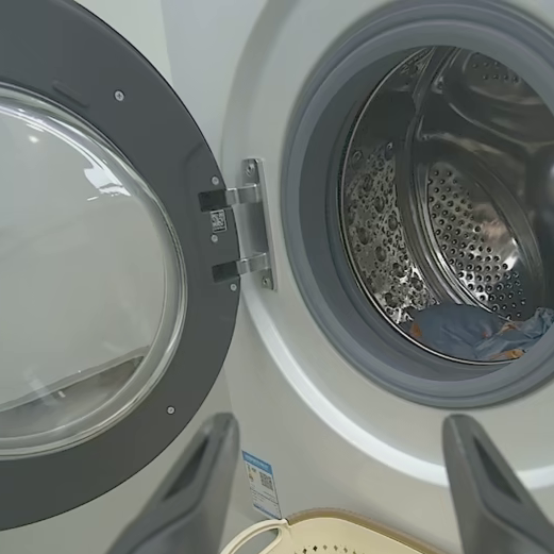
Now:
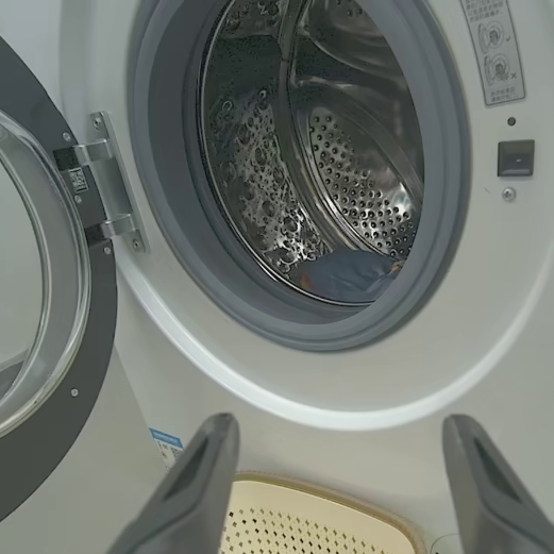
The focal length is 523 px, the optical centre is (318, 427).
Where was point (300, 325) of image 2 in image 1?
[417, 379]
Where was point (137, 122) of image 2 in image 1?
[289, 172]
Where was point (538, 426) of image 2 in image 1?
out of view
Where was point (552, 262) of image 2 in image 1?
out of view
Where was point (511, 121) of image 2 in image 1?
out of view
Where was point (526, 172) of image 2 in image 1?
out of view
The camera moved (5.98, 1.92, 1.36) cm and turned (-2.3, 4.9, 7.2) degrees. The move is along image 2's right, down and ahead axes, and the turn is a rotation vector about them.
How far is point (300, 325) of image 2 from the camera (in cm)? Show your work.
Match in image 1: (417, 379)
Lens distortion: small
With the camera's turn undone = (417, 379) rotated by (2.3, -4.9, -7.2) degrees = (364, 349)
Parallax in x = 364 - 300 = 64 px
Pixels from centre = 364 - 318 = 46 px
Depth = (focal length · move right - pixels from centre · move ahead) / parallax = (523 · 5.98 - 46 · 1.36) / 64 = (3127.54 - 62.56) / 64 = 3064.98 / 64 = 47.9 cm
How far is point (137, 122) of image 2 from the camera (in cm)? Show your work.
Match in image 1: (289, 172)
Lens distortion: small
With the camera's turn undone = (289, 172) rotated by (2.3, -4.9, -7.2) degrees = (209, 151)
Parallax in x = 209 - 137 = 72 px
Pixels from centre = 209 - 318 = -109 px
Depth = (focal length · move right - pixels from centre · move ahead) / parallax = (523 · 5.98 - (-109) · 1.36) / 72 = (3127.54 - (-148.24)) / 72 = 3275.78 / 72 = 45.5 cm
